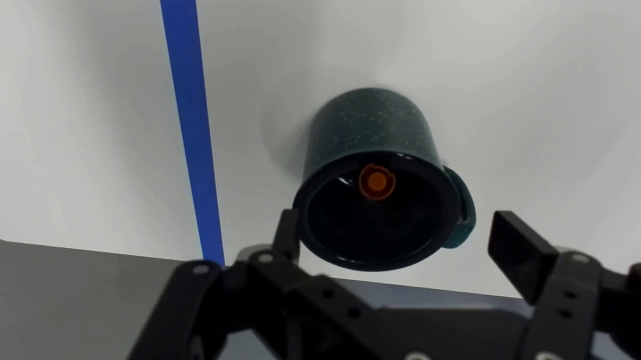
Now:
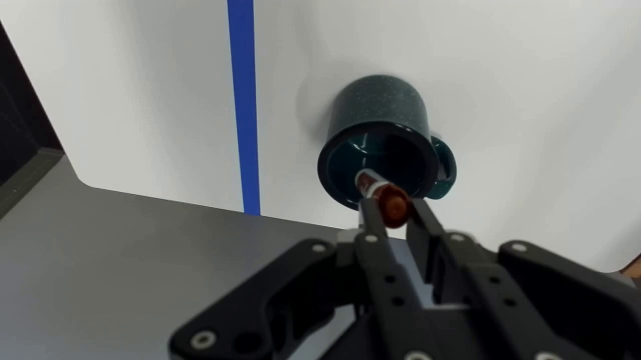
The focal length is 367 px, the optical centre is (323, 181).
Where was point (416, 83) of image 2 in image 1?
[416, 96]
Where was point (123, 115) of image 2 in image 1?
[34, 149]
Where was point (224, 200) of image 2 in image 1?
[177, 250]
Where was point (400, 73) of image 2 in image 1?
[395, 84]
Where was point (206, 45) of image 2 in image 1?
[134, 54]
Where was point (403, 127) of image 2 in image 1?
[409, 157]
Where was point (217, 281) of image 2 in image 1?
hidden
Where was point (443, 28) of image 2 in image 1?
[452, 23]
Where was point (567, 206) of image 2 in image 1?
[598, 240]
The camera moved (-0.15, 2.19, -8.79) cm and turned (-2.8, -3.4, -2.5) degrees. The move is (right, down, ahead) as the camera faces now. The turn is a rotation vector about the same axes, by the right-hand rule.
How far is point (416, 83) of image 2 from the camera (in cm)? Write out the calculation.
In image 1: (416, 96)
Lens distortion: small
Without the rotation = (416, 96) rotated by (2.8, 3.4, 2.5) degrees = (445, 80)
Disparity in x = 445 - 416 = 29 px
Pixels from centre = 445 - 323 = 122 px
Depth = (focal length * move right - pixels from centre * move ahead) / disparity = (367 * (-0.15) - 122 * (-8.79)) / 29 = (-55.05 - (-1072.38)) / 29 = 1017.33 / 29 = 35.1 cm
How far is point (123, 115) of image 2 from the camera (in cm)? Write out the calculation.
In image 1: (34, 149)
Lens distortion: small
Without the rotation = (34, 149) rotated by (2.8, 3.4, 2.5) degrees = (68, 121)
Disparity in x = 68 - 123 = -55 px
Pixels from centre = 68 - 323 = -255 px
Depth = (focal length * move right - pixels from centre * move ahead) / disparity = (367 * (-0.15) - (-255) * (-8.79)) / (-55) = (-55.05 - 2241.45) / (-55) = -2296.5 / (-55) = 41.8 cm
